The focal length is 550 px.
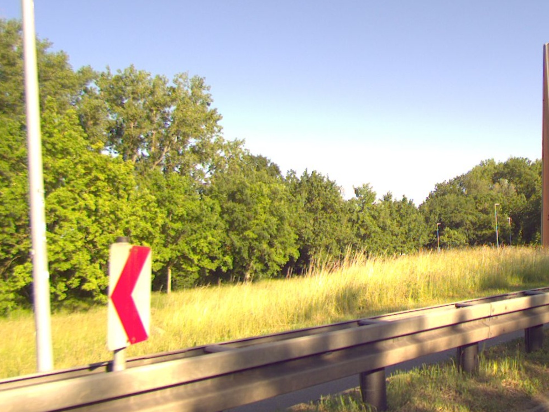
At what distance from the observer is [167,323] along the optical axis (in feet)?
34.7

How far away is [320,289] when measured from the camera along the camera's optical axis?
11.1m

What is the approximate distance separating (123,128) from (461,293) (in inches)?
2694

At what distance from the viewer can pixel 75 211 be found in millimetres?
40473

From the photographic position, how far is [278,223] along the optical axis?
206 feet

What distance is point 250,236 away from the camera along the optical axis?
60.3 meters

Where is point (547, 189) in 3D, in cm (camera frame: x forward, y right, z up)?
(2889, 1530, 91)

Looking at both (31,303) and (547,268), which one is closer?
(547,268)

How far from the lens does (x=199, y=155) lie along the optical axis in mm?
76850

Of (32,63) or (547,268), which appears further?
(547,268)

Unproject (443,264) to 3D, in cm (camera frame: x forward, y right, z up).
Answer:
(1692, 541, -180)

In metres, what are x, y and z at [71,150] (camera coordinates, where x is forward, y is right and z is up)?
(41.72, -13.94, 3.75)

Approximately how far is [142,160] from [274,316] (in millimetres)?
68098

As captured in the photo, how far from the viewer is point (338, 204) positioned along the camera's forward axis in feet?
240

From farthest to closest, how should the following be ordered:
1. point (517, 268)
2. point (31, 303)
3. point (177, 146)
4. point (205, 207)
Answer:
1. point (177, 146)
2. point (205, 207)
3. point (31, 303)
4. point (517, 268)

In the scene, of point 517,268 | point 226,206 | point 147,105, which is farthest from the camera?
point 147,105

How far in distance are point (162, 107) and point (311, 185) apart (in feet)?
78.3

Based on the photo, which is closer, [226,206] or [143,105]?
[226,206]

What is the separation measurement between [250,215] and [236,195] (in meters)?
3.06

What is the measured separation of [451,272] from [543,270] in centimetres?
385

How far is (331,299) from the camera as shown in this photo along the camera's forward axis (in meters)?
11.3

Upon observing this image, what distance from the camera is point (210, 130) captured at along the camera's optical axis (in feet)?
263

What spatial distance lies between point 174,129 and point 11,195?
33089 millimetres
